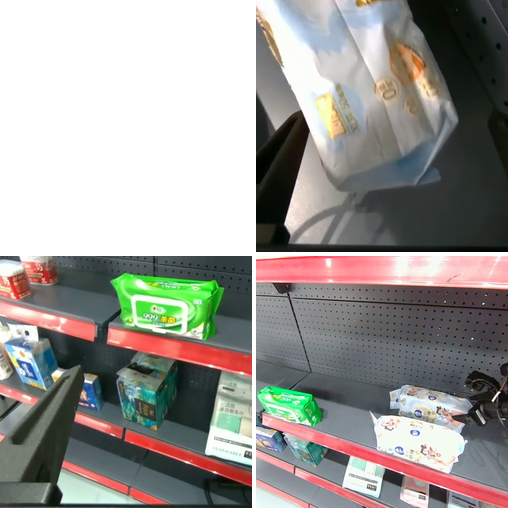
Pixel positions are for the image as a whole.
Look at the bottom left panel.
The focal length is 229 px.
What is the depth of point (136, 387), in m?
0.686
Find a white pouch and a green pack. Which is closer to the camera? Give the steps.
White pouch: pixel (239, 427), depth ≈ 69.4 cm
Green pack: pixel (166, 307), depth ≈ 43.4 cm
Depths: 43.4 < 69.4
Answer: green pack
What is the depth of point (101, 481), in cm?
107.7
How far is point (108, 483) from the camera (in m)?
1.062
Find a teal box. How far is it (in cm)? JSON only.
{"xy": [146, 389], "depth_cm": 67.2}
